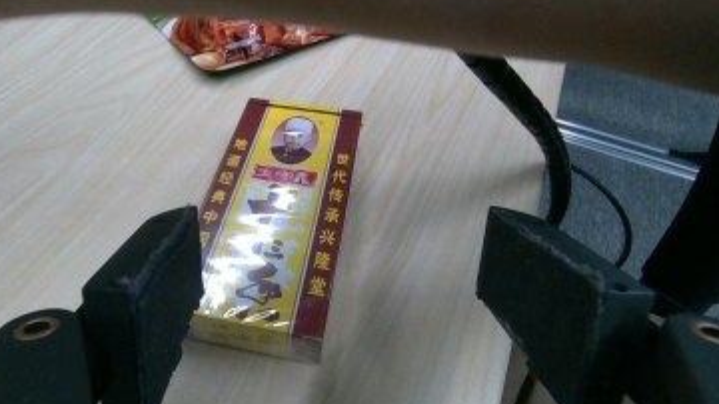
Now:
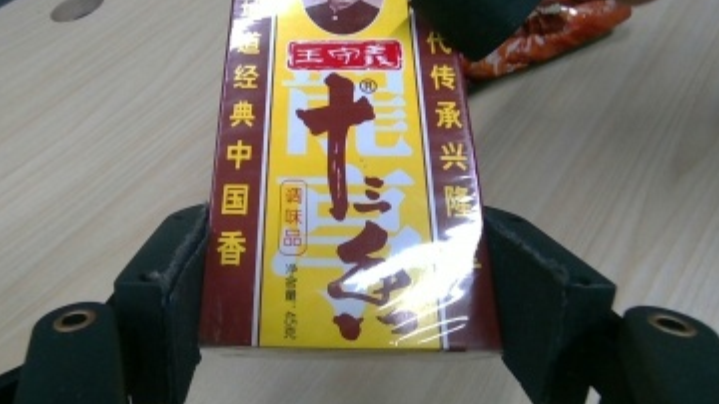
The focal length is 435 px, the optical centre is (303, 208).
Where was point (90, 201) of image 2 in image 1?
out of view
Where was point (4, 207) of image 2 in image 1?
out of view
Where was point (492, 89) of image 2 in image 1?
[301, 56]
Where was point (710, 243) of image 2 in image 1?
[451, 153]
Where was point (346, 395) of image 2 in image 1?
hidden
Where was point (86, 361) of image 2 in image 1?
on the gripper
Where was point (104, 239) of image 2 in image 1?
out of view
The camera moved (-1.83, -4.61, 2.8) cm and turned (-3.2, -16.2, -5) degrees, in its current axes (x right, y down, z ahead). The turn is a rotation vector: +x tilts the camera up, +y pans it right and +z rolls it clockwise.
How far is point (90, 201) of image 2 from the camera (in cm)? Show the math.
Match in image 1: out of view, so can't triangulate
Depth by eye ≈ 24.1 cm
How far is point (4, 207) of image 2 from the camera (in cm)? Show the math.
Match in image 1: out of view, so can't triangulate
Depth by eye ≈ 24.9 cm
